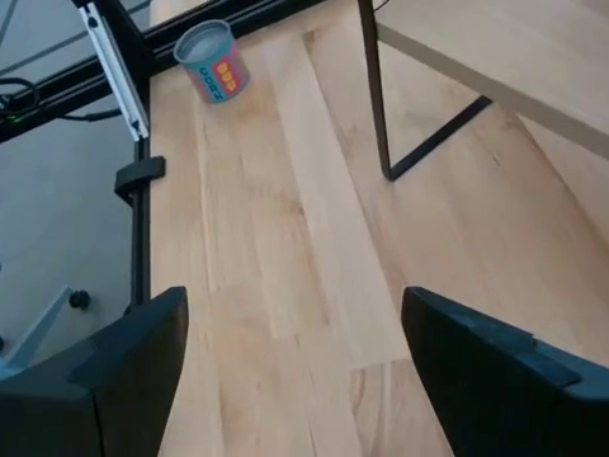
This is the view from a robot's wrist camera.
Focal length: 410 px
What is the depth value of the spot at pixel (53, 269)?
153.1 cm

From where the camera stands, is the spot at pixel (444, 51) or the spot at pixel (26, 50) closer?
The spot at pixel (444, 51)

Check if the spot at pixel (57, 197) is closer to camera than the spot at pixel (310, 375).
Nope

